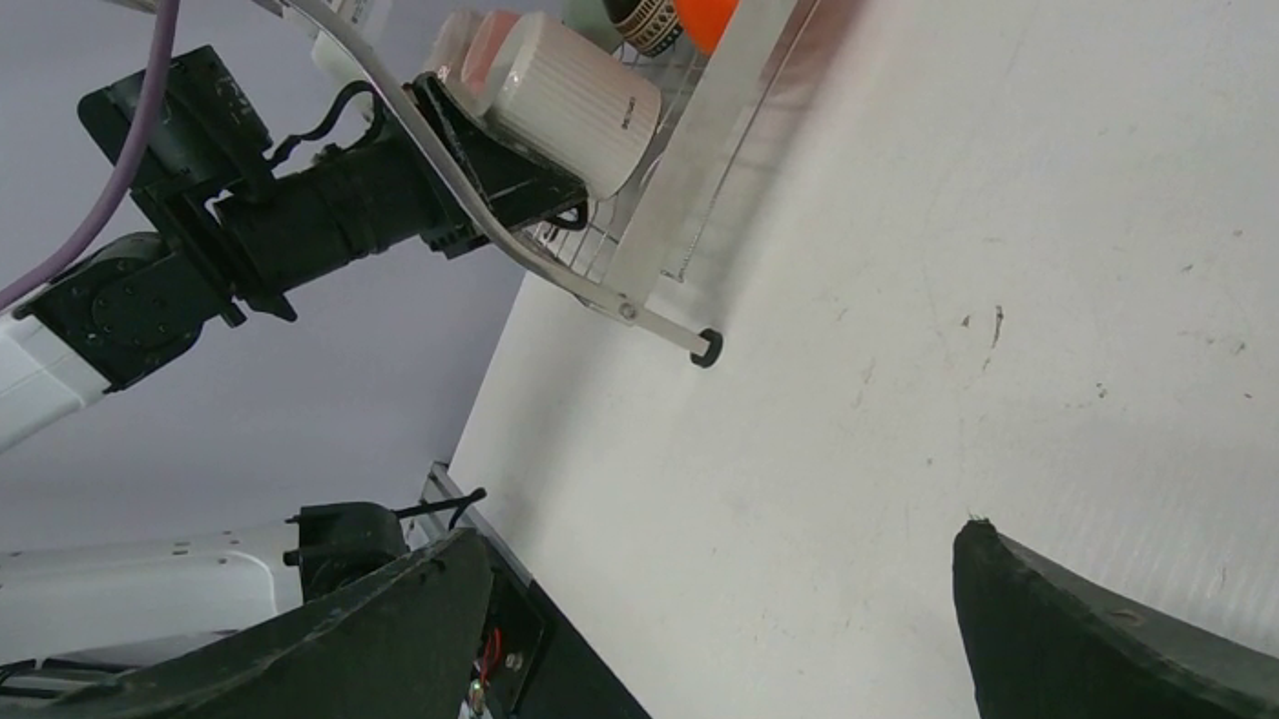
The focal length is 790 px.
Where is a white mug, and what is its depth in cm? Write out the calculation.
Location: (571, 101)
Opposite edges: (499, 52), (642, 154)
Size in pixels = sqrt((642 - 499)^2 + (154 - 52)^2) = 176 px
Actual size: about 10.5 cm
Distance from the camera = focal length * actual size / size in pixels = 790 * 10.5 / 176 = 47.1 cm
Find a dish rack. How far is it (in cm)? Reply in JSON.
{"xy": [635, 245], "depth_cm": 44.0}
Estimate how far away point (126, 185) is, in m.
0.38
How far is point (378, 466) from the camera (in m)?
0.84
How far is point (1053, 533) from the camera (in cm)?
26.6
